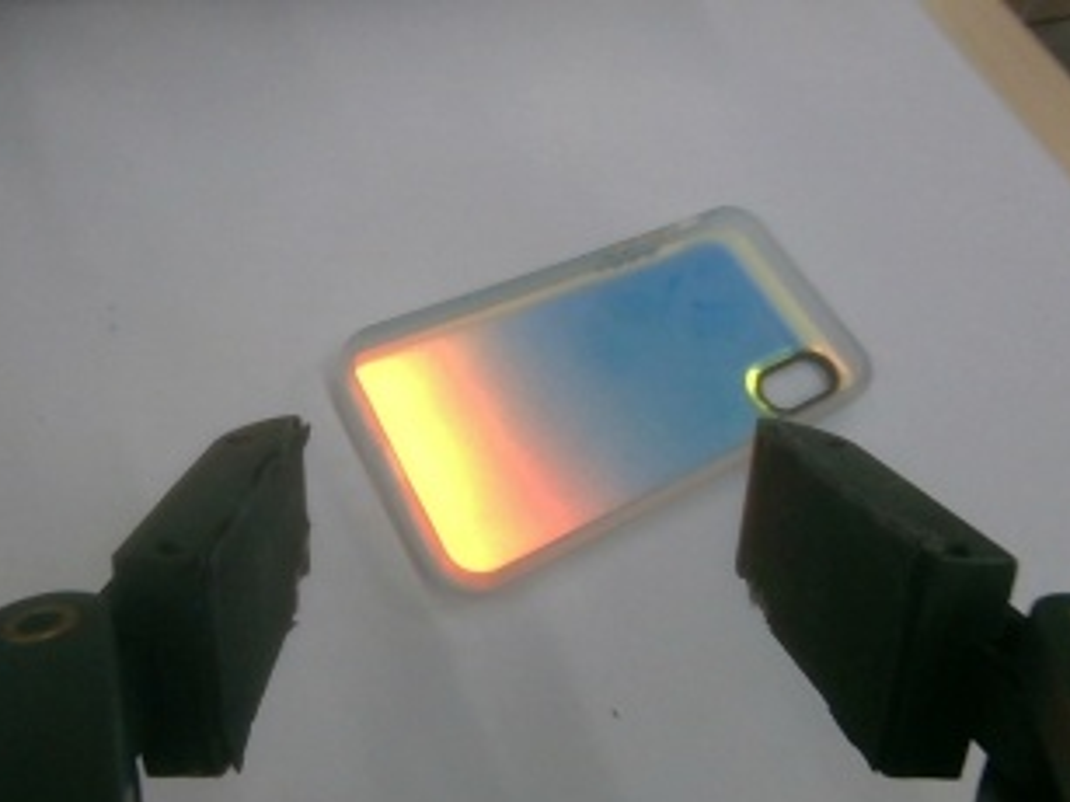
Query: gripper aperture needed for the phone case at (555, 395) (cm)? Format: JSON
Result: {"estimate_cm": 7.7}
